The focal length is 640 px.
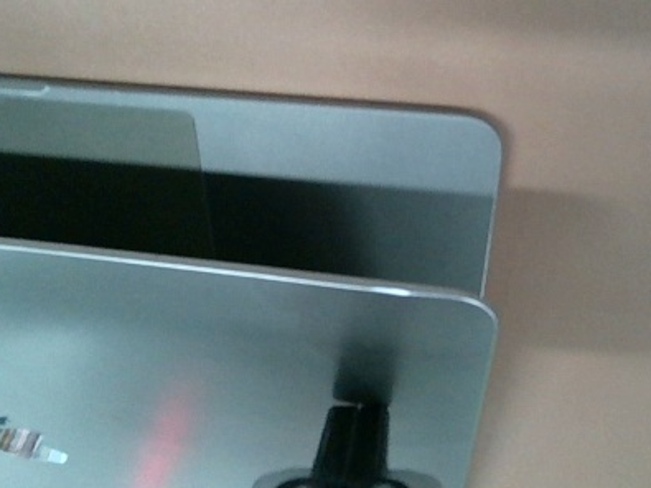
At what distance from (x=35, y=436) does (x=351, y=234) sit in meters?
0.112

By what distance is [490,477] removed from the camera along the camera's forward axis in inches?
9.89

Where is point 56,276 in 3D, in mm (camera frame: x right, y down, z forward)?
(-60, 7, 153)

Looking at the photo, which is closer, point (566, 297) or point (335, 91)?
point (335, 91)

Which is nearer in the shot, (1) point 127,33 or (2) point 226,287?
(2) point 226,287

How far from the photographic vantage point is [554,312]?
0.200 metres

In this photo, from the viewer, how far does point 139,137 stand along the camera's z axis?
0.606 feet

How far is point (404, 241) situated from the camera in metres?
0.186

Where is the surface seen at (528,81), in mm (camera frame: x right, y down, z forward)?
(53, -42, 160)

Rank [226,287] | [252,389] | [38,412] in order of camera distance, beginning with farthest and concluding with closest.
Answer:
[38,412] > [252,389] > [226,287]

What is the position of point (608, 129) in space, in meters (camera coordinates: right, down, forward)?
(0.076, -0.031, 0.162)

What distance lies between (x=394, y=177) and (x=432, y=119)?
0.020 metres

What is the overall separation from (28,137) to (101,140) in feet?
0.073

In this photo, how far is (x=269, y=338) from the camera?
15.3 cm

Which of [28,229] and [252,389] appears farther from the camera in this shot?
[28,229]

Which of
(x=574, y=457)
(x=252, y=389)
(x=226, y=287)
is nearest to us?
(x=226, y=287)

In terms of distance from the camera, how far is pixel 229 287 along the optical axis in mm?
145

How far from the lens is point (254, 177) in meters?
0.184

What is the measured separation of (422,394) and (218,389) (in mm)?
53

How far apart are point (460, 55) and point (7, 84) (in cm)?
12.6

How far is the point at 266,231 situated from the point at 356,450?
3.04 inches

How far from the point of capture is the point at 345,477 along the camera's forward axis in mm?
129

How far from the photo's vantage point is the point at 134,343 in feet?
0.539
